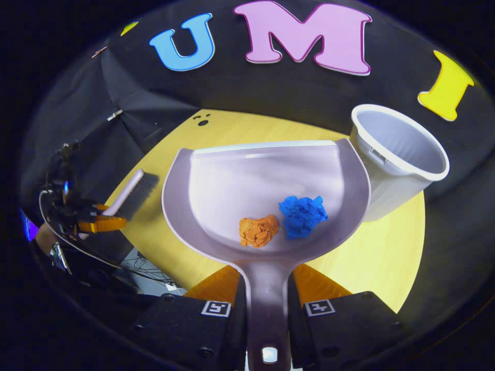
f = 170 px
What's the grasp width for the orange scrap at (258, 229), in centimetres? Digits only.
3.5

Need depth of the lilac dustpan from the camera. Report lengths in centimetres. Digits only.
16.1

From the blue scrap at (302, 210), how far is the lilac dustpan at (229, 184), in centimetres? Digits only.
7.6

